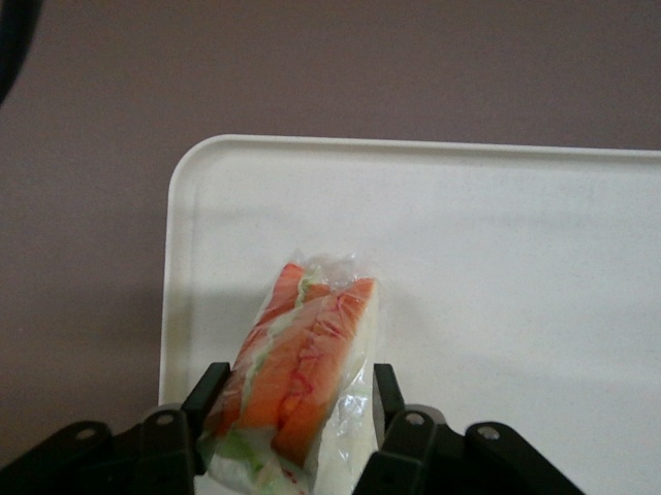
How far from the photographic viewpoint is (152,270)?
236 mm

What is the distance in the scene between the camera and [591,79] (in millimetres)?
221

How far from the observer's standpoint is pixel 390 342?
22.5 cm

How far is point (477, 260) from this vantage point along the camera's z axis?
0.223 metres

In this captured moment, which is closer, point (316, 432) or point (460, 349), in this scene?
point (316, 432)

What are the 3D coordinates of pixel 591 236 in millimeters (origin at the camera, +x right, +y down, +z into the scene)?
(142, -9, 219)

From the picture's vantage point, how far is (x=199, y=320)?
9.12 inches

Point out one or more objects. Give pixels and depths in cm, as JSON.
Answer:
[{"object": "tray", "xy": [496, 237], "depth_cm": 22.2}, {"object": "sandwich", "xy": [311, 352], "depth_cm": 14.8}]

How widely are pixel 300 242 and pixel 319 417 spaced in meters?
0.115

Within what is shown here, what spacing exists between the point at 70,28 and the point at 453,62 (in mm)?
228

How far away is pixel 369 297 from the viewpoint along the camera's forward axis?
18.2cm

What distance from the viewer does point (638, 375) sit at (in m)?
0.218

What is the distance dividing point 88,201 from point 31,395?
0.122 m

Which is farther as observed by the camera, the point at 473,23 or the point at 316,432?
the point at 473,23

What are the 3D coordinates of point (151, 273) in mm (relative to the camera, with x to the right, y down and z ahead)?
(-108, 12, 236)

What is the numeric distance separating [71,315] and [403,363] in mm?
199

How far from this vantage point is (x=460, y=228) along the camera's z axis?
0.223 meters
